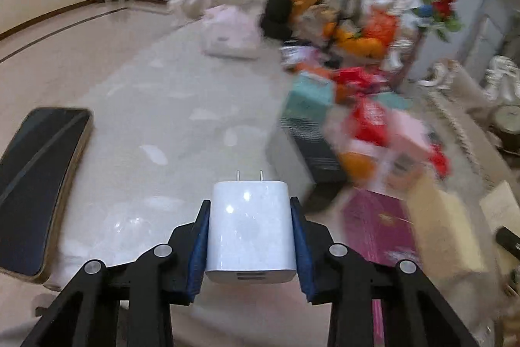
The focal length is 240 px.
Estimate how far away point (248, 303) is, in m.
0.118
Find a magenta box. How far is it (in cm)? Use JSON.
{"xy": [377, 226], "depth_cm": 14.9}
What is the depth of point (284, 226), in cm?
9.5
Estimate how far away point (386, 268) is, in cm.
6.7
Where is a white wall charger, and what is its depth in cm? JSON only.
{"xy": [250, 245], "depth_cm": 8.9}
